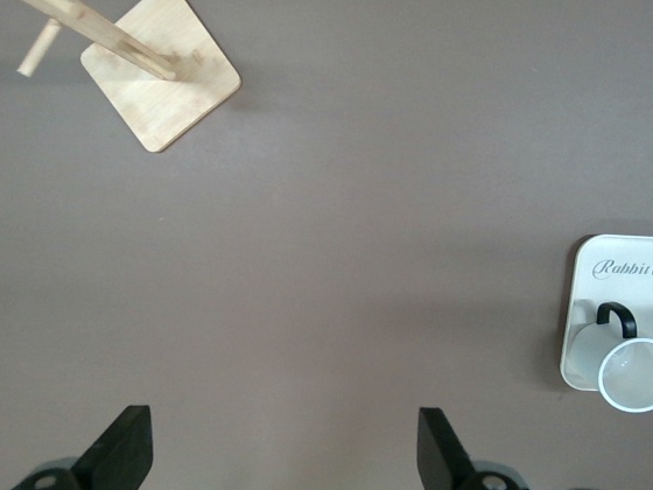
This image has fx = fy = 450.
**Tell me if the spot at pixel (x=64, y=168) is nearer to the camera than 130 centimetres. Return JSON.**
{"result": true}

**Let me know the depth of the spot at pixel (x=617, y=364). Measure in cm. Round it. Return JSON.**
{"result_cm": 64}

**Give me the range from the camera to the tray near (x=625, y=275). Measure in cm. Round it. Return JSON.**
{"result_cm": 62}

**Give me the range from the camera to the cup near (x=638, y=370). Measure in cm. Round it. Return JSON.**
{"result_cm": 62}

**How far does the camera sit from the spot at pixel (x=188, y=78) (cm)? Round it. Return JSON.**
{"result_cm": 60}

**Estimate the true distance between the cup near (x=638, y=370) and the spot at pixel (x=13, y=344). Measure in cm. Round it. Return JSON.**
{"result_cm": 91}

